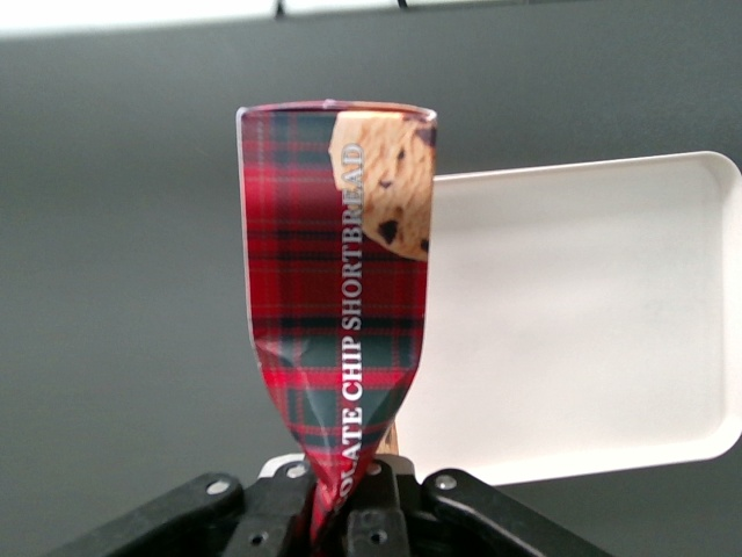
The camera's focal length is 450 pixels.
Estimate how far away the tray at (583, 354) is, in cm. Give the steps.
True size ≈ 27.7 cm
Edge pixels: (556, 166), (585, 472)
Apparent size = √((585 - 556)² + (472 - 166)²) = 307 px
Depth = focal length × true size / apparent size = 450 × 27.7 / 307 = 40.6 cm
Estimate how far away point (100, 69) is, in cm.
37.8
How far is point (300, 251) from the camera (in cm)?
8.9
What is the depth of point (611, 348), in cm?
39.9
